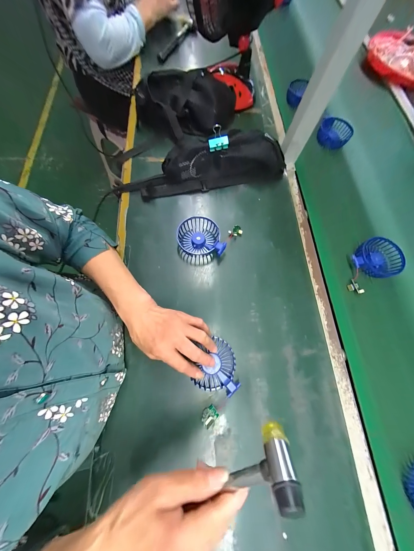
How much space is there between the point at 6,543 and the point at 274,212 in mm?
577

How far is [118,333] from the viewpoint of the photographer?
0.325 metres

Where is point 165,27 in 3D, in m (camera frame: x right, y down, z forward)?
(-0.126, -0.747, 0.580)

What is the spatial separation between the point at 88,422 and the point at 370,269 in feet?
1.872

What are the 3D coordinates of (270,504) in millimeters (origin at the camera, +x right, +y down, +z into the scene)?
(96, 347, 292)

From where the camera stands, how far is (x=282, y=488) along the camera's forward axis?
0.155m

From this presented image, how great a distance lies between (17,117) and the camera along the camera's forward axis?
36.15 inches

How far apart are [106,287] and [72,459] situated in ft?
0.712

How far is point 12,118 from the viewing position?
3.027 ft

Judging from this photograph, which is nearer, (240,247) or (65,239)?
(65,239)

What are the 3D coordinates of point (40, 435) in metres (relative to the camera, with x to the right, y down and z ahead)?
(-0.172, 0.165, 0.200)

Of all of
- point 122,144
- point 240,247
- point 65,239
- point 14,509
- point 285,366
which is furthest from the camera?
point 122,144

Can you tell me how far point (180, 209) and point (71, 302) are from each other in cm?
30.9

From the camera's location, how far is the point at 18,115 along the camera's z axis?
0.914 meters

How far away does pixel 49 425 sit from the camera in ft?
0.679

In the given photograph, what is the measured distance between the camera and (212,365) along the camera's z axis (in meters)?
0.310

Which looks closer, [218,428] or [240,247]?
[218,428]

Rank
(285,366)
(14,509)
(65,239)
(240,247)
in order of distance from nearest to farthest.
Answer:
(14,509) < (65,239) < (285,366) < (240,247)

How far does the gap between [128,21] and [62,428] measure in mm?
1028

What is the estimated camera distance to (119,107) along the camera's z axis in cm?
75.1

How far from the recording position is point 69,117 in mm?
1037

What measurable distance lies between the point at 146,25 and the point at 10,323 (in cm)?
100.2

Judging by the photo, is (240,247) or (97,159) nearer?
(240,247)
